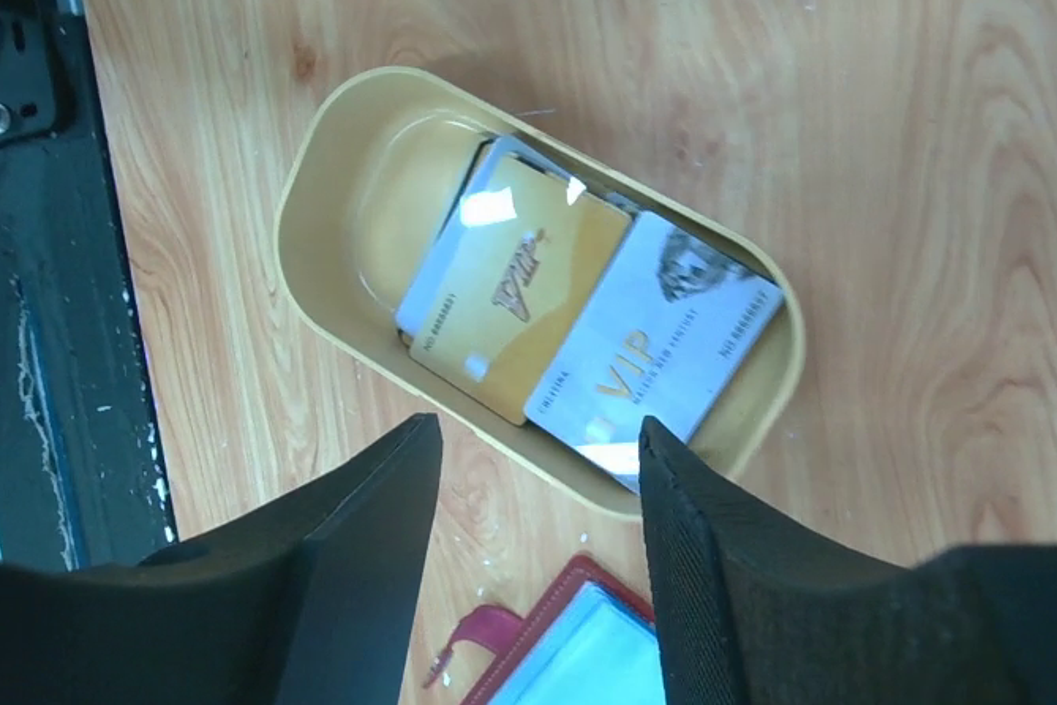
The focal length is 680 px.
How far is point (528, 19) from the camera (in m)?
0.261
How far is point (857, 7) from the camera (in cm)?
22.9
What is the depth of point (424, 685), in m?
0.305
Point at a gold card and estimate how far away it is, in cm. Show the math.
Pixel: (544, 233)
Edges: (452, 383), (563, 178)
Apparent span = √((563 - 452)² + (383 - 178)²) = 233 px
Physical span ≈ 8.7 cm
Depth = focal length · physical span / apparent span = 680 · 8.7 / 233 = 25.4 cm
